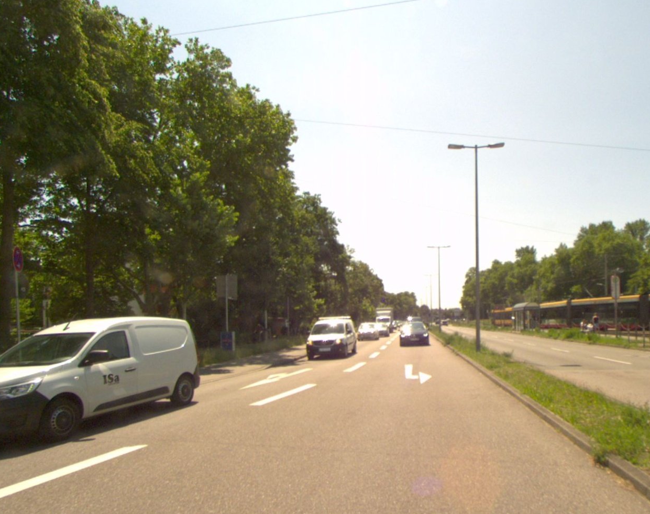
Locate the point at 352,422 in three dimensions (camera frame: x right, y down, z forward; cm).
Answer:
(46, 272, 759)

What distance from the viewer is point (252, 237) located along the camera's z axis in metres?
35.4

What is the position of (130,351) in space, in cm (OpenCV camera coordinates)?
(-328, 167, 871)

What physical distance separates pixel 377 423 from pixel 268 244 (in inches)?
905

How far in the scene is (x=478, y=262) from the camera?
19.1 m

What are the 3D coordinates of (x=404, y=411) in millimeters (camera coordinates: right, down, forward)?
(1426, 2761, 8170)

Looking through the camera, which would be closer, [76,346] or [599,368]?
[76,346]

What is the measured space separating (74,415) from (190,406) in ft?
9.52

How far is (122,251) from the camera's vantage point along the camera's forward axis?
2288cm

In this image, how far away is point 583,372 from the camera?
12660 millimetres

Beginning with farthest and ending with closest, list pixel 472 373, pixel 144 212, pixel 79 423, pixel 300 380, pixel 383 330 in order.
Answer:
pixel 383 330 → pixel 144 212 → pixel 300 380 → pixel 472 373 → pixel 79 423

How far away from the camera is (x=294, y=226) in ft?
128

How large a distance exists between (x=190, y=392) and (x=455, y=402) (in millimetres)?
5325

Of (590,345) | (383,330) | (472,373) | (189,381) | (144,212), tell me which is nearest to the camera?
(189,381)

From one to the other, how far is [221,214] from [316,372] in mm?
7833

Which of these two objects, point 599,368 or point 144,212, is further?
point 144,212

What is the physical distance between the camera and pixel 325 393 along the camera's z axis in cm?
1100

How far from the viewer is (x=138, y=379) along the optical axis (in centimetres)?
858

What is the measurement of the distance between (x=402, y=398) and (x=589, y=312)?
1889 inches

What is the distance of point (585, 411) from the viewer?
7.02 m

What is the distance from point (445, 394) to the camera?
9898mm

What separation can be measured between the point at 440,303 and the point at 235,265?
72.4ft

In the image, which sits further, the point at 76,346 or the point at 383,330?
the point at 383,330
